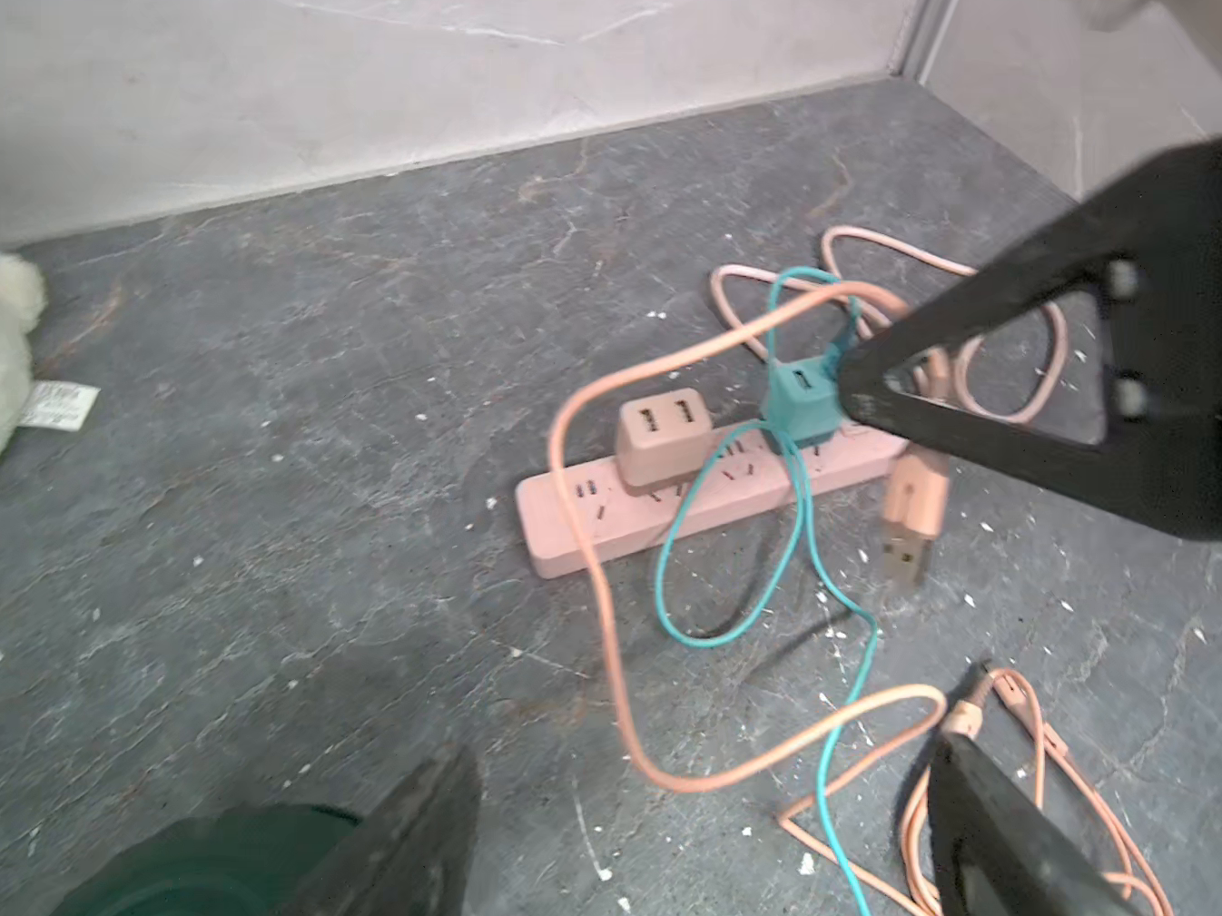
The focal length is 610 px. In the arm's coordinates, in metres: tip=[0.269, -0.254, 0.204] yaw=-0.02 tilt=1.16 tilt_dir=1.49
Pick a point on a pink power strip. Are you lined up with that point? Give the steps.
Pink power strip: pixel (626, 520)
Going straight down, the gripper lands at: (629, 894)
Gap right in the picture ≈ -0.014 m
Gap up in the picture ≈ 0.141 m
Picture right, in the arm's axes = (cos(yaw), sin(yaw)) = (cos(-0.02), sin(-0.02)) = (1.000, -0.020)
Picture up, in the arm's axes = (-sin(yaw), cos(yaw)) = (0.020, 1.000)
Move = gap right * picture right + gap up * picture up = -0.014 * (1.000, -0.020) + 0.141 * (0.020, 1.000) = (-0.011, 0.141) m
New position = tip + move = (0.269, -0.254) + (-0.011, 0.141) = (0.258, -0.113) m
Distance to move = sqrt((-0.011)^2 + 0.141^2) = 0.141 m
Lined up (within 0.02 m)? 0.141 >= 0.02, so no
